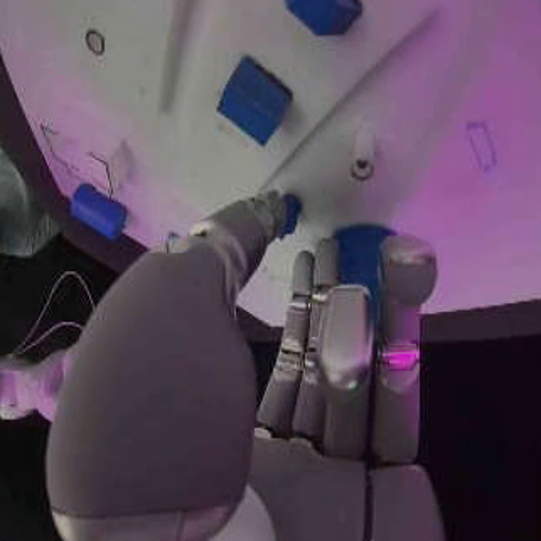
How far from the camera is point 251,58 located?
73 millimetres

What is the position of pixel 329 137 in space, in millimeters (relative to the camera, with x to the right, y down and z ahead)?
(26, -47, 94)

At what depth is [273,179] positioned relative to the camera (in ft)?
0.398

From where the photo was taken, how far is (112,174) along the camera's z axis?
0.143m

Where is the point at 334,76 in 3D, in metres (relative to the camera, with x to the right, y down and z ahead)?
(0.023, -0.055, 0.070)

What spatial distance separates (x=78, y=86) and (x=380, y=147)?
0.167 m

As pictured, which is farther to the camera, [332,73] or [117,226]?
[117,226]

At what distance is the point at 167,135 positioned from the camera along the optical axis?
0.120 metres

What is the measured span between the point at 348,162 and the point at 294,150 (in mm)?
25

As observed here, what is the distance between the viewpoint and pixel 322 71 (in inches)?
2.77

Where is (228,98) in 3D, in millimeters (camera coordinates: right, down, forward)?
(-13, -48, 72)

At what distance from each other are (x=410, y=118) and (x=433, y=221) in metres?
0.048

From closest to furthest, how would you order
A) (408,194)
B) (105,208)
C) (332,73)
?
(332,73) → (408,194) → (105,208)

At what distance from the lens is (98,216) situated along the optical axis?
0.198m

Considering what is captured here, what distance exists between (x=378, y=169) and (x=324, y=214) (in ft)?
0.127

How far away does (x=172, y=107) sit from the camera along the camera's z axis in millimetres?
105

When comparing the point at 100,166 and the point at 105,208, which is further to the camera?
the point at 105,208

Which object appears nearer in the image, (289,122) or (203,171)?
(289,122)

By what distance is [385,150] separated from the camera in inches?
3.49

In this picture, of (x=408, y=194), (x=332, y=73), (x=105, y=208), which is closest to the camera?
(x=332, y=73)

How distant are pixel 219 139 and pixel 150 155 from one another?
0.062 m

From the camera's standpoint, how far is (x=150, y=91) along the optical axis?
96 mm
